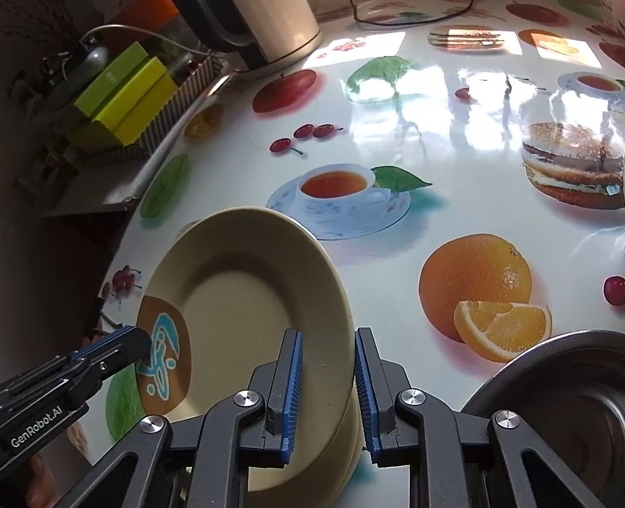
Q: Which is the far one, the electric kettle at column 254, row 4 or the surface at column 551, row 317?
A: The electric kettle at column 254, row 4.
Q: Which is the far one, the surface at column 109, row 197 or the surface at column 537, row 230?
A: The surface at column 109, row 197.
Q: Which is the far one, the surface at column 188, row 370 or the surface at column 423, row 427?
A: The surface at column 188, row 370.
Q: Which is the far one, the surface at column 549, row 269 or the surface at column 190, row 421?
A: The surface at column 549, row 269.
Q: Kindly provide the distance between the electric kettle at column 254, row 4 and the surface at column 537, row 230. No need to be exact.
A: 15 inches.
